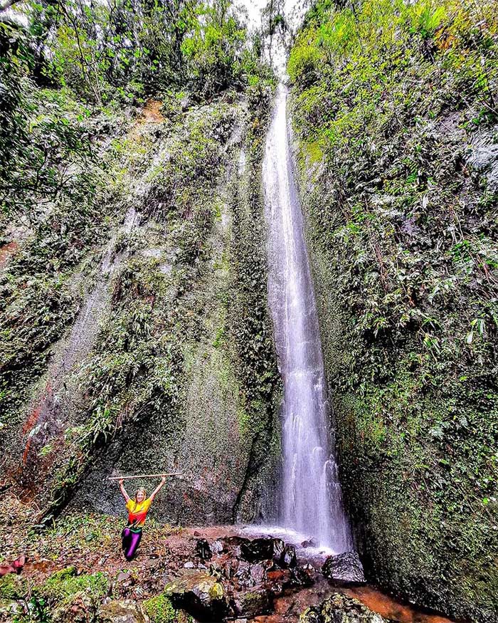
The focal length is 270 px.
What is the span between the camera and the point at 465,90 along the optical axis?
525cm

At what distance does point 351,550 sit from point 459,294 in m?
5.22

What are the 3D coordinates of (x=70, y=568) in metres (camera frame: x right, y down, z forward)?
(-3.09, 4.45, 4.73)

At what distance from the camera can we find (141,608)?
138 inches

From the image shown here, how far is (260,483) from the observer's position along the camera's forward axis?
702 centimetres

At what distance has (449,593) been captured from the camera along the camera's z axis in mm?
3760

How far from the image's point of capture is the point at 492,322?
13.2ft

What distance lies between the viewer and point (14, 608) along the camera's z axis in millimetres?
3262

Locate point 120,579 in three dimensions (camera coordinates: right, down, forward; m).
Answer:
(-2.18, 4.54, 4.63)

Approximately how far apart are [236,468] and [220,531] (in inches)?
51.8

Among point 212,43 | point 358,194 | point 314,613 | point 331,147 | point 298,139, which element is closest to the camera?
point 314,613

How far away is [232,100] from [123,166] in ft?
22.9

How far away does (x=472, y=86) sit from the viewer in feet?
16.9

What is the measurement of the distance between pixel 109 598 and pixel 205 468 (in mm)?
2903

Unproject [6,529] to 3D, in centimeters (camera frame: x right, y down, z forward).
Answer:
(-488, 437, 548)

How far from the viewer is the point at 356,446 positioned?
218 inches

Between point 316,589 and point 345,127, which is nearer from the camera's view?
point 316,589

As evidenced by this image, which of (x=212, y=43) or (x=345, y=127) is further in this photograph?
(x=212, y=43)

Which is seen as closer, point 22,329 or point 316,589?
point 316,589

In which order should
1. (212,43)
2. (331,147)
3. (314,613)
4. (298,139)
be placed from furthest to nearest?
(212,43)
(298,139)
(331,147)
(314,613)

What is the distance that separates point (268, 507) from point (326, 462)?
1.98 metres

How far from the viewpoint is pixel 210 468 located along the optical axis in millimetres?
6789

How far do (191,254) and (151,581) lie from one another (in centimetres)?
776
